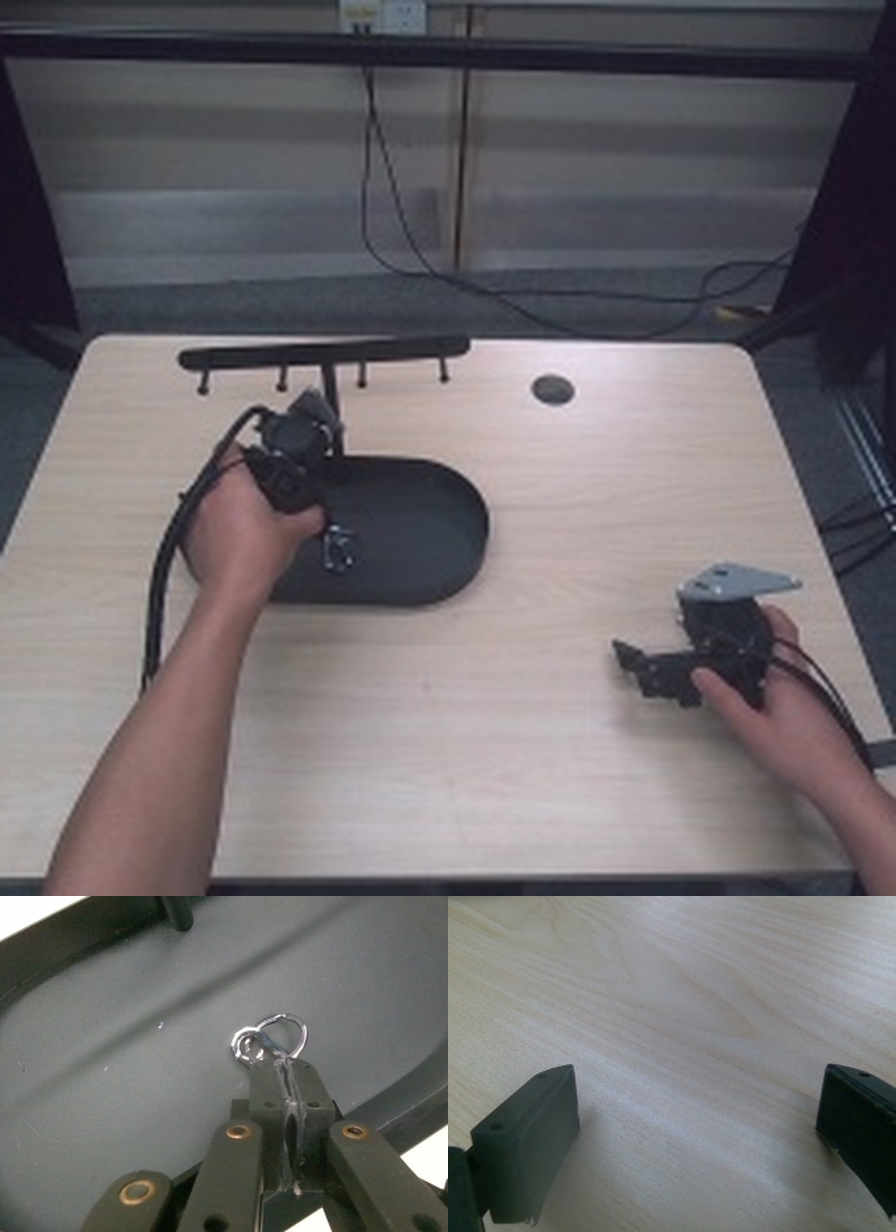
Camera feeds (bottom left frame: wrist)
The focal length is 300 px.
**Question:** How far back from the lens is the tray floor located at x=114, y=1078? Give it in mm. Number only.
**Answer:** 150

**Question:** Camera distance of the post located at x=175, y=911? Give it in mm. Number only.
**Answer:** 140

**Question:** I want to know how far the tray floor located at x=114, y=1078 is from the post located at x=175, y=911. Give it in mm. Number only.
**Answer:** 83

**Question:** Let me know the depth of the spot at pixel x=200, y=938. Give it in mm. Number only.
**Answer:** 152

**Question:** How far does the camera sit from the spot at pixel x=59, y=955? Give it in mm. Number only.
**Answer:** 147

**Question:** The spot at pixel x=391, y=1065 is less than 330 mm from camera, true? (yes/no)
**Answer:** yes

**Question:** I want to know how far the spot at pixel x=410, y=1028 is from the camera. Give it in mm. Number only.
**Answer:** 152

